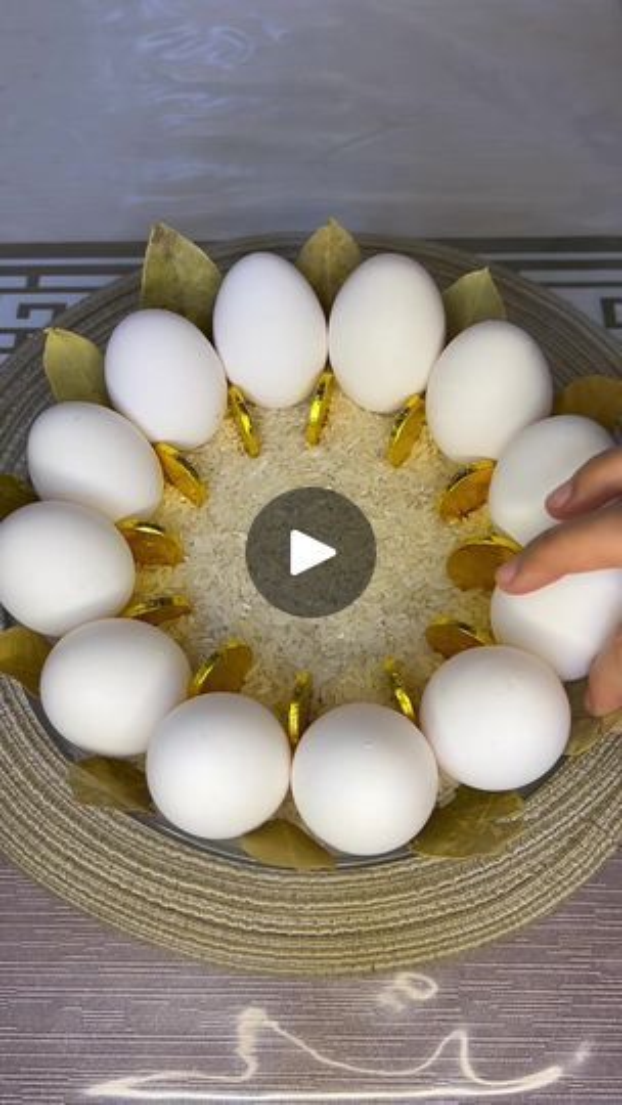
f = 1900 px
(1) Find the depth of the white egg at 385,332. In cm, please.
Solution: Somewhere near 65.0 cm.
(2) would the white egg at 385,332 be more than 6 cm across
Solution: no
